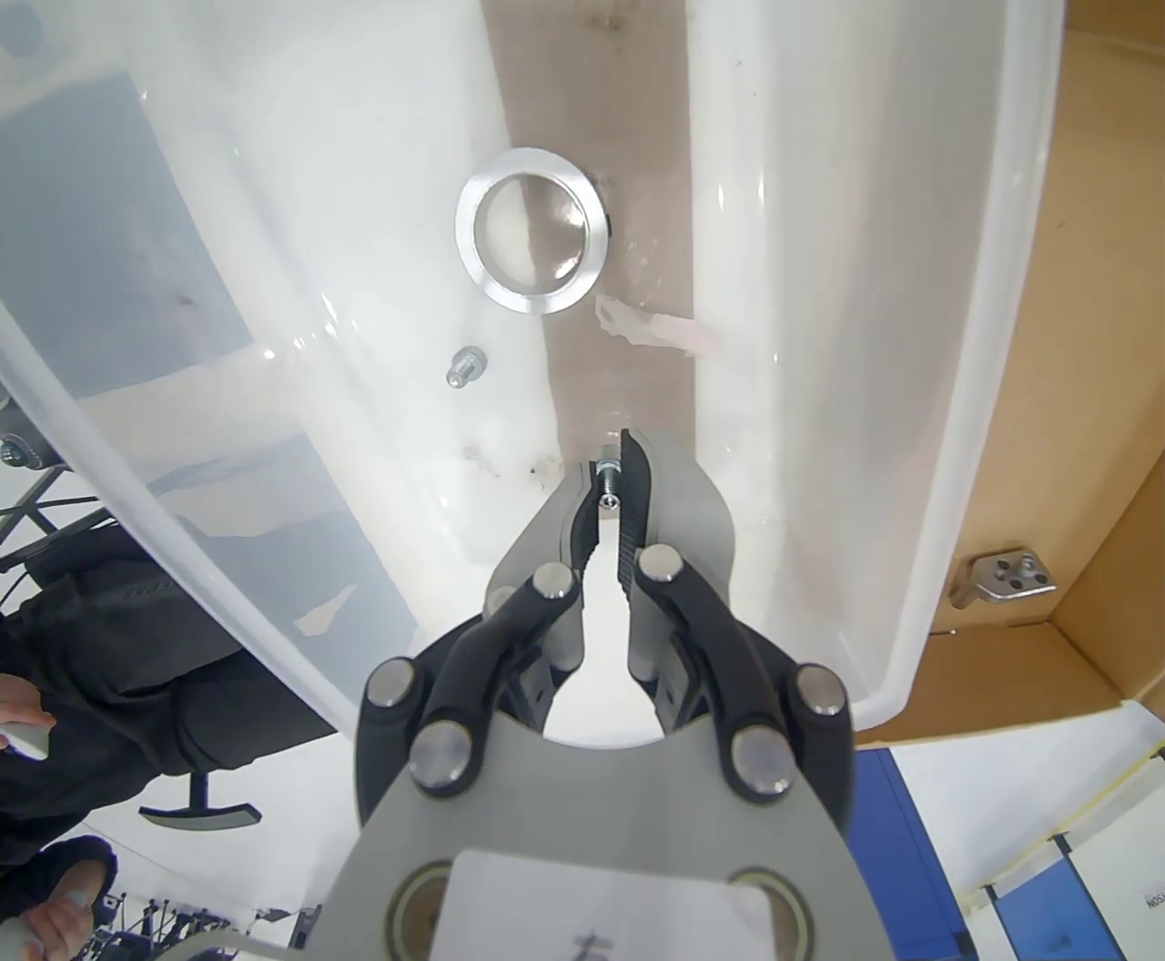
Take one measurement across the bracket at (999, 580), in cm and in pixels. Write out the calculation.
Physical size ≈ 2.8 cm
Endpoints: (993, 552), (1005, 603)
Apparent size = √((1005 - 993)² + (603 - 552)²) = 52 px
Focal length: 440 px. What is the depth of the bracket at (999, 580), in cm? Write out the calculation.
Distance from the camera = focal length × physical size / apparent size = 440 × 2.8 / 52 = 23.7 cm
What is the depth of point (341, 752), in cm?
176.4
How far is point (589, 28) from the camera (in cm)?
12.2
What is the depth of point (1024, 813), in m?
2.581
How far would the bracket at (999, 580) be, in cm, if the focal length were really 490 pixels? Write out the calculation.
Distance from the camera = focal length × physical size / apparent size = 490 × 2.8 / 52 = 26.4 cm
